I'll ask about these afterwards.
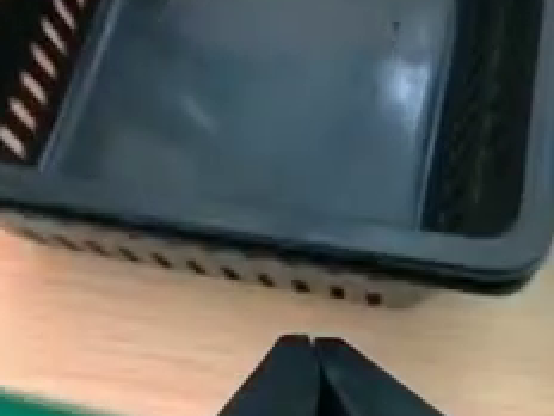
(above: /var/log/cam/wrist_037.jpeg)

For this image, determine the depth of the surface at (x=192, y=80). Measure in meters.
0.187 m.

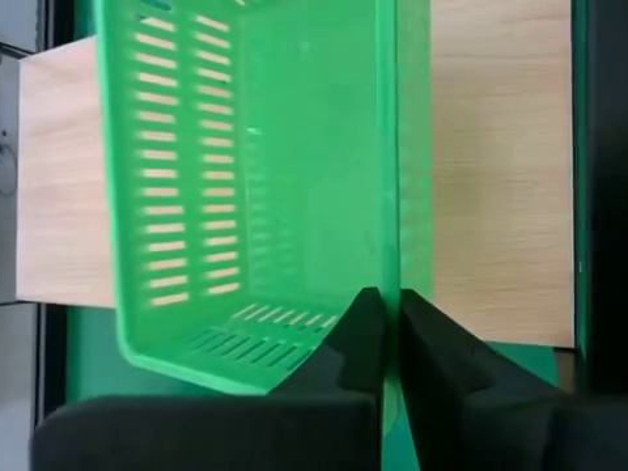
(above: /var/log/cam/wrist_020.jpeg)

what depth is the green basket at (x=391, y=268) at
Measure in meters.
0.096 m.

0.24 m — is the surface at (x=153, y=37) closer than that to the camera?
Yes.

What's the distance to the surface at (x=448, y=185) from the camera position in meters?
0.190 m.

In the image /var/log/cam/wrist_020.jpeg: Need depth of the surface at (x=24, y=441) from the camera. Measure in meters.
1.843 m.

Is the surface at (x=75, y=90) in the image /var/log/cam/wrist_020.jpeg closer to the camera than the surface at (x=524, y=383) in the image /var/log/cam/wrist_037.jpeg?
No.

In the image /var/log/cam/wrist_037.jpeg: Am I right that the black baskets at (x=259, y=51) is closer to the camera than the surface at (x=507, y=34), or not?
No.

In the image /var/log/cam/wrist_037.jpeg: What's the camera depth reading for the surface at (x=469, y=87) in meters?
0.172 m.

